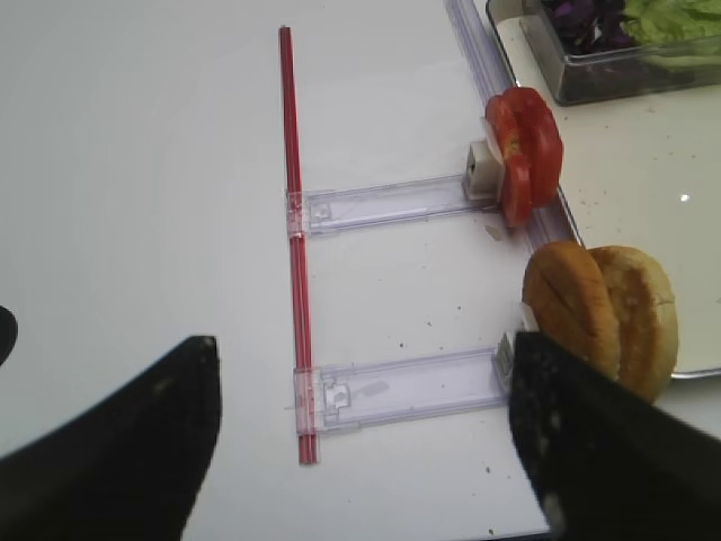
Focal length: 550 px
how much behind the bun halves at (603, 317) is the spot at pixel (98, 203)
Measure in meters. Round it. The gap is 0.18 m.
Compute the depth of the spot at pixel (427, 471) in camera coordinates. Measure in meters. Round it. Somewhere near 0.31 m.
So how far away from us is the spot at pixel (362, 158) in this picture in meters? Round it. That's 0.44 m.
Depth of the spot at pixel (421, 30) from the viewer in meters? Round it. 0.51 m.
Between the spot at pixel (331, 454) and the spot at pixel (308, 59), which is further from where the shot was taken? My answer is the spot at pixel (308, 59).
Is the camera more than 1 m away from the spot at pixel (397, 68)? no
